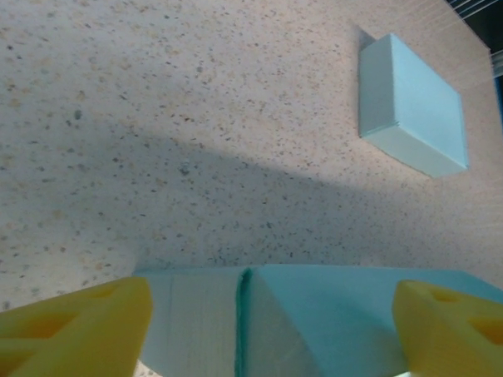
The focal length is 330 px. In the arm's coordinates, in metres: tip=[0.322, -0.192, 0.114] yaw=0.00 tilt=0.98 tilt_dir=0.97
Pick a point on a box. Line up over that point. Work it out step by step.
Box: pixel (332, 311)
Spot straight below the gripper: (264, 295)
Gap right in the picture ≈ 0.016 m
Gap up in the picture ≈ -0.004 m
Picture right, in the arm's axes = (cos(yaw), sin(yaw)) = (cos(0.00), sin(0.00)) = (1.000, 0.000)
Picture up, in the arm's axes = (-sin(yaw), cos(yaw)) = (0.000, 1.000)
Move = gap right × picture right + gap up × picture up = 0.016 × (1.000, 0.000) + (-0.004) × (0.000, 1.000) = (0.016, -0.004) m
Goal = tip + move = (0.322, -0.192) + (0.016, -0.004) = (0.338, -0.196) m
Distance to move = √(0.016² + (-0.004)²) = 0.016 m
Lined up already (within 0.02 m)? 0.016 < 0.02, so yes
